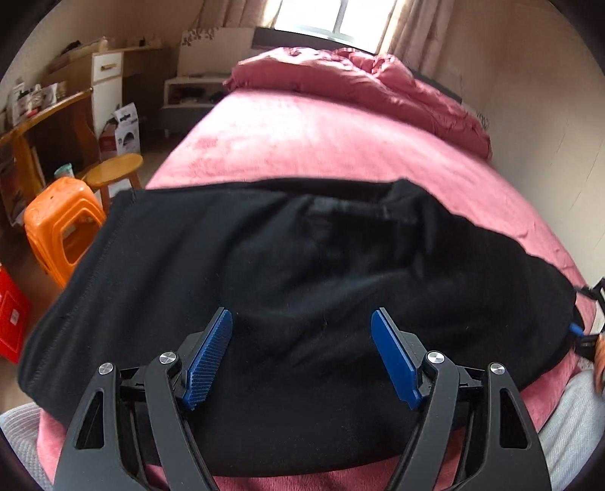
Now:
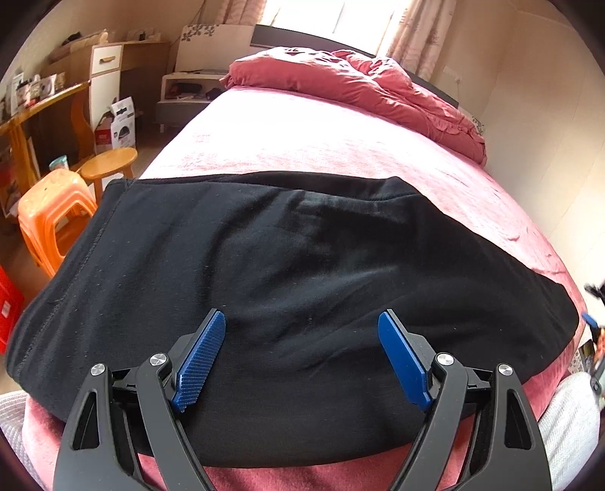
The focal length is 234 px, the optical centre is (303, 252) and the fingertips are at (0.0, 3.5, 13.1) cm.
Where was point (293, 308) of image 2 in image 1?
[306, 313]
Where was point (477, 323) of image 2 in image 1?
[482, 322]
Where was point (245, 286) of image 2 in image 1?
[257, 292]
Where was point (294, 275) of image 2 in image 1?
[307, 281]
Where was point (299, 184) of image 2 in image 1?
[308, 189]
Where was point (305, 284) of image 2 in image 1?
[318, 290]
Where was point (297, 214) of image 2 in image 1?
[307, 220]
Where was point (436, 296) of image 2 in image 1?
[449, 296]
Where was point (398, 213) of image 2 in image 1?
[407, 215]
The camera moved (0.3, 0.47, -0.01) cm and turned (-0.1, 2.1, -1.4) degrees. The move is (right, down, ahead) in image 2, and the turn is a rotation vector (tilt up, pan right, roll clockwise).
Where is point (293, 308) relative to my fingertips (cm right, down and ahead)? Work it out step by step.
Match in image 1: (306, 313)
Lens distortion: small
Corrected for the turn = (306, 313) rotated by (0.1, -2.1, 1.4) degrees = (296, 313)
Disparity in y = 313 - 308 = 5 px, too small to triangulate
Estimated depth ≈ 13.8 cm
Right of the camera = (x - centre x) × depth / focal length = (293 - 303) × 13.8 / 234 = -0.6 cm
Down from the camera = (y - centre y) × depth / focal length = (308 - 252) × 13.8 / 234 = 3.3 cm
Offset = (right, down, depth) - fingertips = (-0.6, 3.3, 13.8) - (0.0, 3.5, 13.1) = (-0.6, -0.2, 0.7) cm
Is that point where the fingertips would close? maybe
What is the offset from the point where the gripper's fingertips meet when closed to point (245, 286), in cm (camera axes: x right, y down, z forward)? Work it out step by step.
Match in image 1: (257, 292)
Lens distortion: small
Corrected for the turn = (257, 292) rotated by (0.1, -2.1, 1.4) degrees = (247, 291)
Disparity in y = 291 - 286 = 5 px, too small to triangulate
Estimated depth ≈ 14.0 cm
Right of the camera = (x - centre x) × depth / focal length = (245 - 303) × 14.0 / 234 = -3.5 cm
Down from the camera = (y - centre y) × depth / focal length = (286 - 252) × 14.0 / 234 = 2.0 cm
Offset = (right, down, depth) - fingertips = (-3.5, 2.0, 14.0) - (0.0, 3.5, 13.1) = (-3.5, -1.5, 0.9) cm
Is that point where the fingertips would close? maybe
